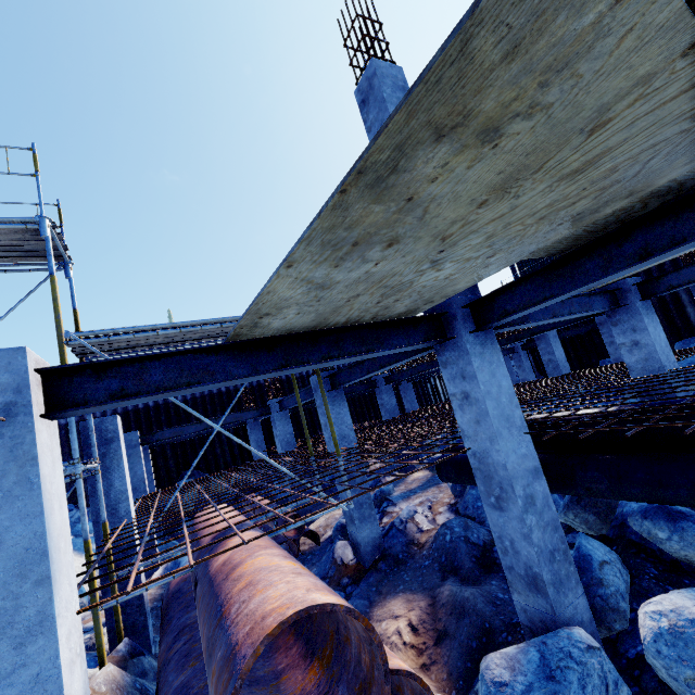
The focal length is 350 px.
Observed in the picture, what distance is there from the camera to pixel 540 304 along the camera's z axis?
3.79m

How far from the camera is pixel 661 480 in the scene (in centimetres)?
465

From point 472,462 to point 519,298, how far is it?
2.30m

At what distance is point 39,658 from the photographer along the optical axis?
2197 mm

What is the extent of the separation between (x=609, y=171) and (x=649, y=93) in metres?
0.63

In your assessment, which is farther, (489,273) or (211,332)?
(211,332)

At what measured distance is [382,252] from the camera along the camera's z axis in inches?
89.6

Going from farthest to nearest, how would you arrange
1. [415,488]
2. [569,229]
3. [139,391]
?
[415,488] > [139,391] > [569,229]

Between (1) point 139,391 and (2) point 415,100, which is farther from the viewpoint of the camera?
(1) point 139,391

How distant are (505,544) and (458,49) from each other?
522cm

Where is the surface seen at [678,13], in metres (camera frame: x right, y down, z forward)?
(1.04, -1.05, 1.09)

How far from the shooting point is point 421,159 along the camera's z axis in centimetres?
145

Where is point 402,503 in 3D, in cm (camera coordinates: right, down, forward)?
(174, 493, 1100)

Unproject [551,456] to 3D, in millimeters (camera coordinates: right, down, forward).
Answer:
(3642, 1952, 6215)

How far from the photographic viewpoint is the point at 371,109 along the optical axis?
5.54 meters

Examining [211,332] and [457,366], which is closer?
[457,366]

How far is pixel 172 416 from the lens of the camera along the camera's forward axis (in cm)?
2023

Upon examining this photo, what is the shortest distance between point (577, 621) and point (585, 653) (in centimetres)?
56

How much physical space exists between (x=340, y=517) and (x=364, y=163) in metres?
11.7

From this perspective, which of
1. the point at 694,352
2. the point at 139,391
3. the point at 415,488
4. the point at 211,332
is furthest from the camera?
the point at 415,488

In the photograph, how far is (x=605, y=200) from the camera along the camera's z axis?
2412 mm

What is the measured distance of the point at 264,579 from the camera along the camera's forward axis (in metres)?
3.35

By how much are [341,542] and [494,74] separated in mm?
9905
